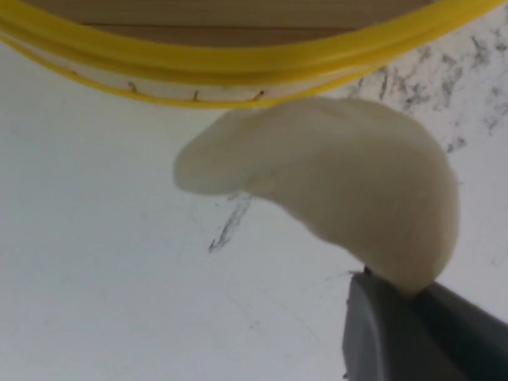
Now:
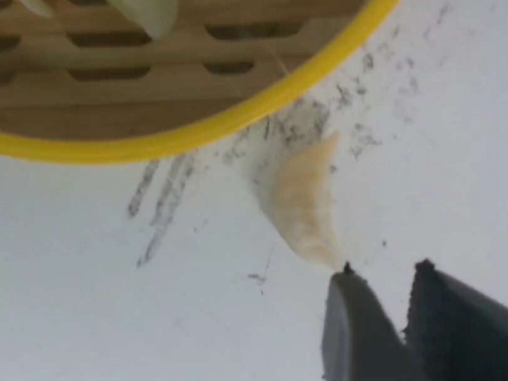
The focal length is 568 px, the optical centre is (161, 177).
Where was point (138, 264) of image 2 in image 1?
[209, 250]
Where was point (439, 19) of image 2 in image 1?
out of view
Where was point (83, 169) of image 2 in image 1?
[143, 125]
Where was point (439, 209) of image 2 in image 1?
out of view
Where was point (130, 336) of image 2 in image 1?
[189, 337]
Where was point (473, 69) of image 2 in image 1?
out of view
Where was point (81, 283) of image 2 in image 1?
[132, 267]
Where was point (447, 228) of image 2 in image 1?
out of view
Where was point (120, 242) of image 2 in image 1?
[183, 218]
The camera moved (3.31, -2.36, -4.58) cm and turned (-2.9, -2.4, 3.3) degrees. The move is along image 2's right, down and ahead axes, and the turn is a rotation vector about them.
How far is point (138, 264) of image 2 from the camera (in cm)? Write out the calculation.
Same point in image 1: (209, 250)
Lens distortion: small
With the camera's turn undone = (209, 250) rotated by (2.9, 2.4, -3.3) degrees = (236, 218)
Shift in x = 236 - 138 = 98 px
Pixels from centre = 236 - 161 = 75 px
Depth = (focal length · move right - pixels from centre · move ahead) / shift = (568 · 3.31 - 75 · (-4.58)) / 98 = (1880.08 - (-343.5)) / 98 = 2223.58 / 98 = 22.7 cm
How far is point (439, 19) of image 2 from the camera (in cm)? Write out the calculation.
Same point in image 1: out of view, so can't triangulate
Estimated depth ≈ 21.9 cm
